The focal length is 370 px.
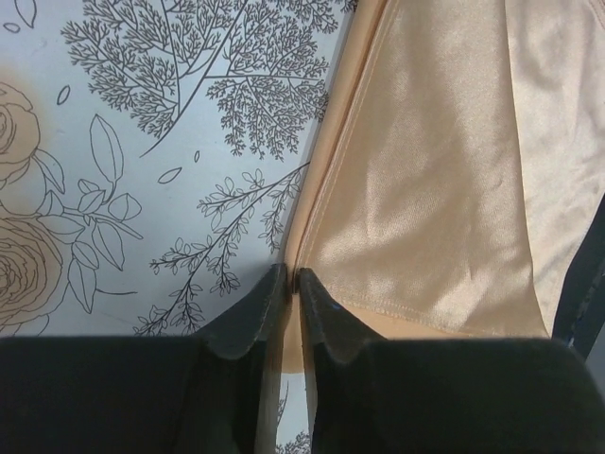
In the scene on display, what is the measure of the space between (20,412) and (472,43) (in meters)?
0.207

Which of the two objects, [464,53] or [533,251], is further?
[533,251]

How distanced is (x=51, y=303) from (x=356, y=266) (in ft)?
0.398

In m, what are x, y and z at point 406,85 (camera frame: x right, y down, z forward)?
(0.049, -0.064, 0.164)

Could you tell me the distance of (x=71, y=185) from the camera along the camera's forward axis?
11.2 centimetres

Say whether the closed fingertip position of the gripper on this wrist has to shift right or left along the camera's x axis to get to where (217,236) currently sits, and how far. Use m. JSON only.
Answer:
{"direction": "left", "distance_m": 0.028}

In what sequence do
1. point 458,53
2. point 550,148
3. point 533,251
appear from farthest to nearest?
point 533,251 > point 550,148 > point 458,53

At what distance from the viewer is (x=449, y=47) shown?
6.66 inches

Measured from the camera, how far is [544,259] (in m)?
0.257

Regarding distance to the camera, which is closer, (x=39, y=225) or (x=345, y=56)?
(x=39, y=225)

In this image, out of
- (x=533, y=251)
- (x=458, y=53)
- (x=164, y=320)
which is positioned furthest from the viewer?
(x=533, y=251)

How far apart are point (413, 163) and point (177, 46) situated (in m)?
0.115

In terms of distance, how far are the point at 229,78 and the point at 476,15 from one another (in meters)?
0.126

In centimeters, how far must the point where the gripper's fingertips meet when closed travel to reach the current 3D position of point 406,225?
6.9

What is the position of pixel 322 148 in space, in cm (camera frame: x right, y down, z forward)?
(1.1, -3.3, 14.9)

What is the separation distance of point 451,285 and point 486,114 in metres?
0.094

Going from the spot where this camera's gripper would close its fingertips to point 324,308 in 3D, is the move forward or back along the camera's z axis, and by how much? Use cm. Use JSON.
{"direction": "back", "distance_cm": 5.1}

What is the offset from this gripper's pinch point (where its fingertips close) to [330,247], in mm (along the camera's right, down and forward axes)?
(17, -11, 15)

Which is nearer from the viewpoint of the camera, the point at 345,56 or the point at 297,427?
the point at 345,56

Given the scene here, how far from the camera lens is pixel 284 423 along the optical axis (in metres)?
0.179

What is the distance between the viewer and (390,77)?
6.26 inches

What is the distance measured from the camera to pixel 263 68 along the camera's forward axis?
0.433 feet

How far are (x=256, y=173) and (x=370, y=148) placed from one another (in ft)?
0.179

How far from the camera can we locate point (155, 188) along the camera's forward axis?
0.407 ft

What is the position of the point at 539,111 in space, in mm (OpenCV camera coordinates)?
(141, -69, 212)

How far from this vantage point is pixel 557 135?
0.744ft

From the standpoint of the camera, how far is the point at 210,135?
12.9 cm
